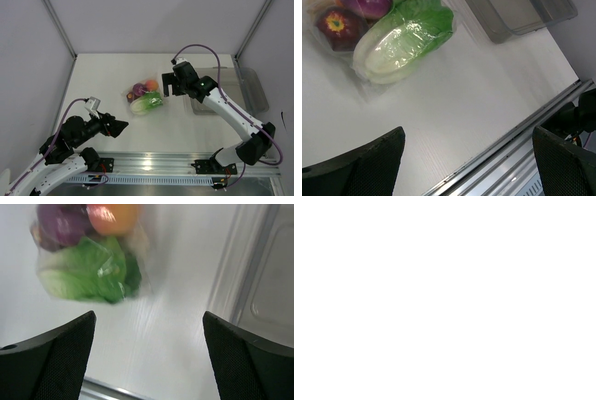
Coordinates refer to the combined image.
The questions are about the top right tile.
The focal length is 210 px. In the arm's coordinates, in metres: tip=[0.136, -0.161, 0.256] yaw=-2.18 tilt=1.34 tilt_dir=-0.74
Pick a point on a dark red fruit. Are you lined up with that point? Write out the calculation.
Dark red fruit: pixel (339, 23)
Going straight down, the gripper lands at: (396, 170)
Error right in the image ≈ -0.121 m
Error up in the image ≈ 0.178 m
Image right, in the arm's axes = (cos(yaw), sin(yaw)) = (cos(-2.18), sin(-2.18)) = (-0.572, -0.820)
Image up, in the arm's axes = (-sin(yaw), cos(yaw)) = (0.820, -0.572)
Move = error right · image right + error up · image up = -0.121 · (-0.572, -0.820) + 0.178 · (0.820, -0.572) = (0.215, -0.003) m
Target = tip + move = (0.136, -0.161) + (0.215, -0.003) = (0.351, -0.164) m
Distance to move = √(0.215² + (-0.003)²) = 0.215 m
Lined up (within 0.02 m)? 0.215 ≥ 0.02, so no
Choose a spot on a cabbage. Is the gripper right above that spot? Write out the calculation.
Cabbage: pixel (403, 36)
Going straight down, the gripper lands at: (396, 170)
Error right in the image ≈ -0.036 m, ignoring height (the point only appears right of the landing spot because of the viewpoint)
Error up in the image ≈ 0.181 m
Image right, in the arm's axes = (cos(yaw), sin(yaw)) = (cos(-2.18), sin(-2.18)) = (-0.572, -0.820)
Image up, in the arm's axes = (-sin(yaw), cos(yaw)) = (0.820, -0.572)
Move = error right · image right + error up · image up = -0.036 · (-0.572, -0.820) + 0.181 · (0.820, -0.572) = (0.169, -0.074) m
Target = tip + move = (0.136, -0.161) + (0.169, -0.074) = (0.305, -0.235) m
Distance to move = √(0.169² + (-0.074)²) = 0.184 m
Lined up (within 0.02 m)? 0.184 ≥ 0.02, so no
